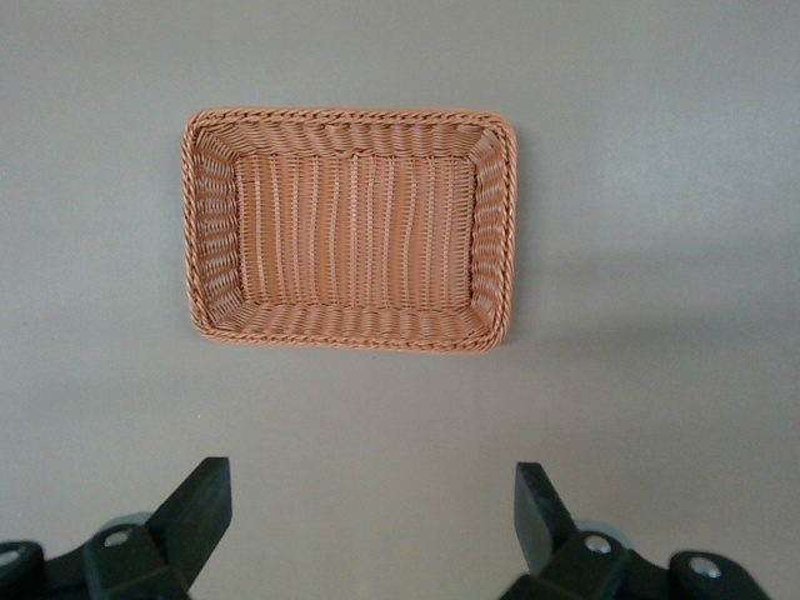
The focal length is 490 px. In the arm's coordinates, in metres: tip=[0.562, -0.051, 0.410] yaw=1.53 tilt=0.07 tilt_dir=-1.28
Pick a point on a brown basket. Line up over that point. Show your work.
Brown basket: at (348, 228)
Spot straight below the gripper: (417, 322)
Gap right in the image ≈ -0.078 m
Gap up in the image ≈ 0.107 m
Image right, in the arm's axes = (cos(yaw), sin(yaw)) = (cos(1.53), sin(1.53)) = (0.041, 0.999)
Image up, in the arm's axes = (-sin(yaw), cos(yaw)) = (-0.999, 0.041)
Move = gap right × image right + gap up × image up = -0.078 × (0.041, 0.999) + 0.107 × (-0.999, 0.041) = (-0.110, -0.074) m
Target = tip + move = (0.562, -0.051) + (-0.110, -0.074) = (0.452, -0.125) m
Length of the move = √((-0.110)² + (-0.074)²) = 0.133 m
Lined up before the move (within 0.02 m)? 0.133 ≥ 0.02, so no
